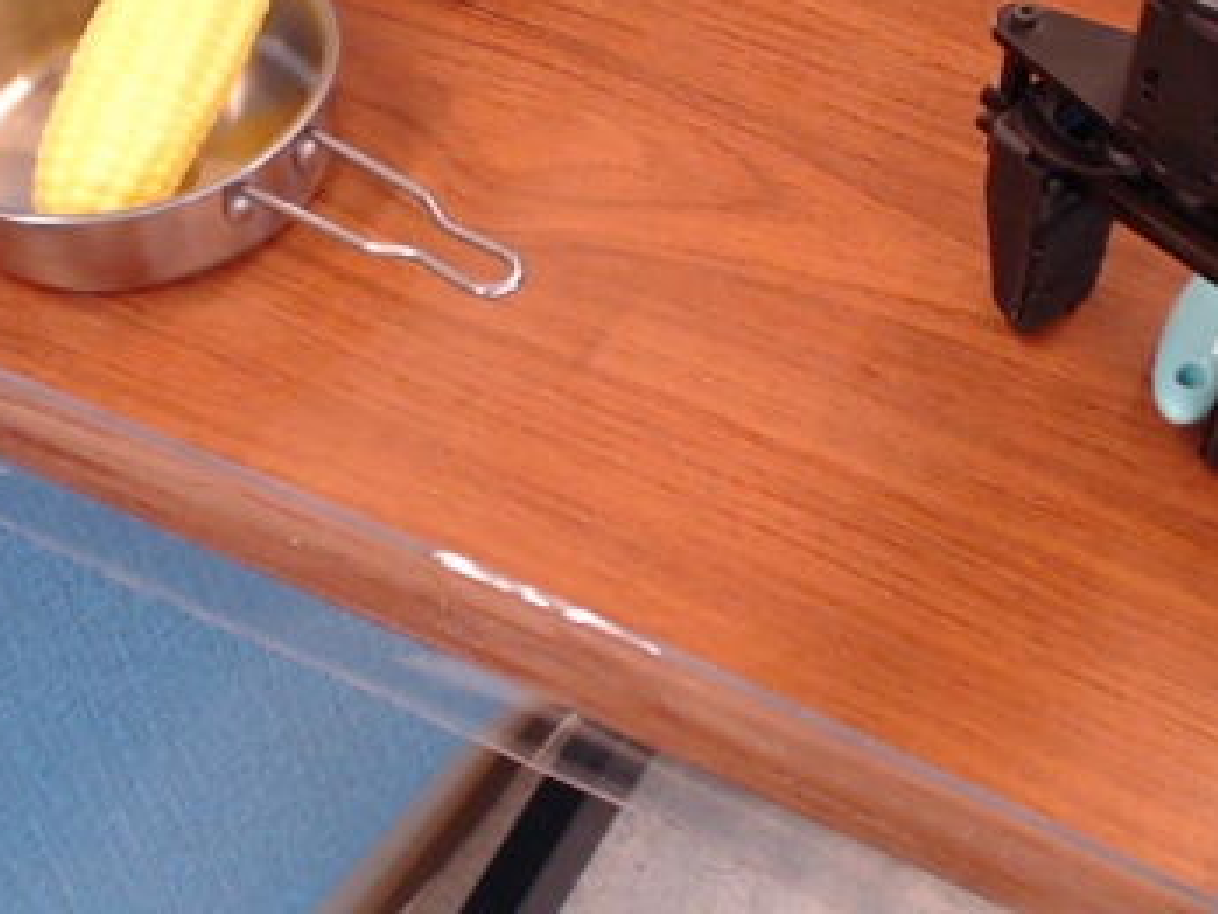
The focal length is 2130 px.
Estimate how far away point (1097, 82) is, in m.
0.406
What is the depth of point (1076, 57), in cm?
41.1
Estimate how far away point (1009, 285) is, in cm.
44.2
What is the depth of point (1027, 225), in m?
0.427
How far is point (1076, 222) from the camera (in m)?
0.438
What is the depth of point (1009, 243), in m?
0.435
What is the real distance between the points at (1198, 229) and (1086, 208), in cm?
3.8
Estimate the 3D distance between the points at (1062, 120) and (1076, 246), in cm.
3.8
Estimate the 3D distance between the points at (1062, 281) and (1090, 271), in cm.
1.1
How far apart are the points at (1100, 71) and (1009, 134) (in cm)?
2.3
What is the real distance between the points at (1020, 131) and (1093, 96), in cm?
2.0
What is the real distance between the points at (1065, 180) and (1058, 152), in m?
0.006
